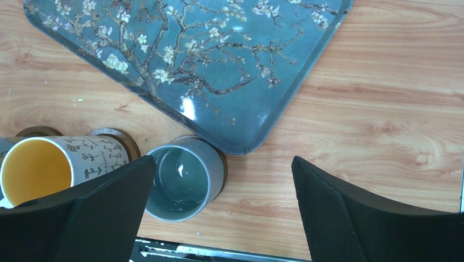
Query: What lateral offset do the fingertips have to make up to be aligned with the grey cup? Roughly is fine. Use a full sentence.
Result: Taken left-right from the claw, the grey cup is located 0.06 metres to the left.
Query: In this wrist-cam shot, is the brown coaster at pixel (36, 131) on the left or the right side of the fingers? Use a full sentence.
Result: To reach the brown coaster at pixel (36, 131), the hand has to go left.
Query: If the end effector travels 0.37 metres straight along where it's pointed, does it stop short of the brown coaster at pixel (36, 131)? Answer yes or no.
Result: no
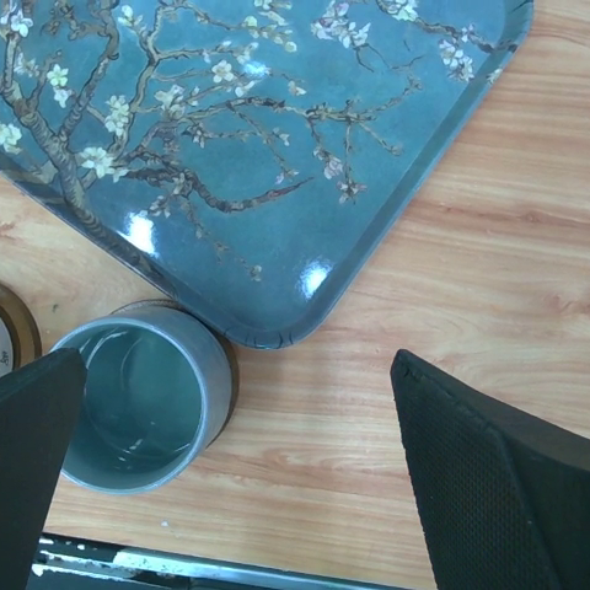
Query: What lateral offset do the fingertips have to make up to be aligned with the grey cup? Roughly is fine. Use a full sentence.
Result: Taken left-right from the claw, the grey cup is located 0.06 metres to the left.
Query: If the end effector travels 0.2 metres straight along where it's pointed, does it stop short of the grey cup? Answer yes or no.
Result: no
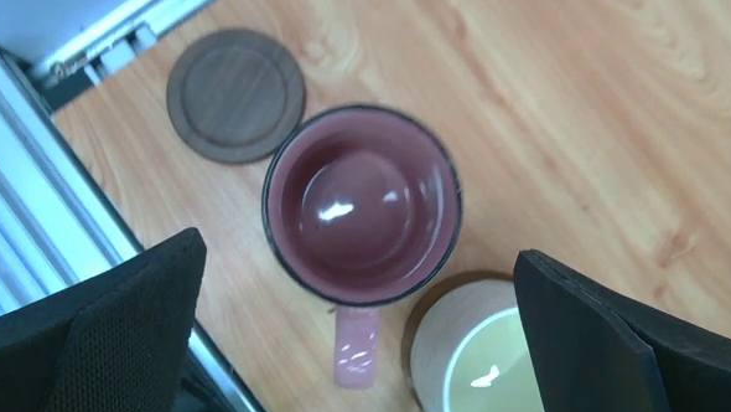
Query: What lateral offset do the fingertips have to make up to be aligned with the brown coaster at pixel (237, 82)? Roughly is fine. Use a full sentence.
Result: Taken left-right from the claw, the brown coaster at pixel (237, 82) is located 0.08 metres to the left.
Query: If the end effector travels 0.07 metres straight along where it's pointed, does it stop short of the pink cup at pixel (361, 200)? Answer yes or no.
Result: yes
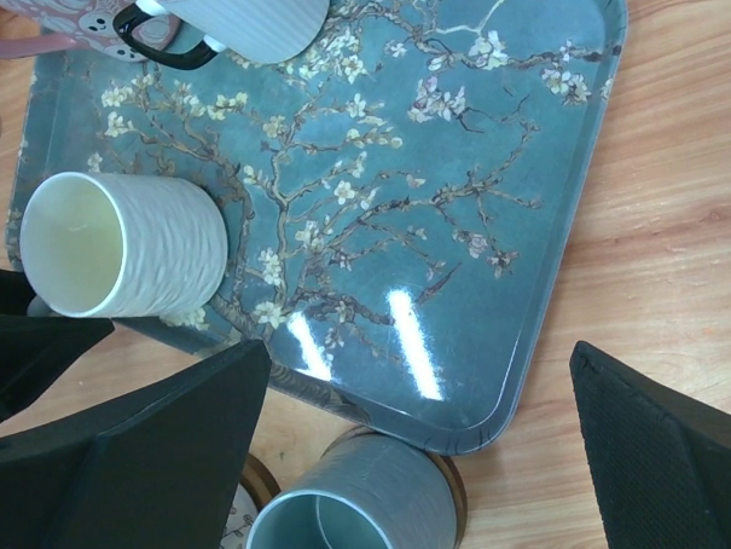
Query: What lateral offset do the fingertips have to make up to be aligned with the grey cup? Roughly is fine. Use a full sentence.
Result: Taken left-right from the claw, the grey cup is located 0.03 metres to the left.
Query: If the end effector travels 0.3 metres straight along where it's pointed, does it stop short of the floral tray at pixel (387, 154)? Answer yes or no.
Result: no
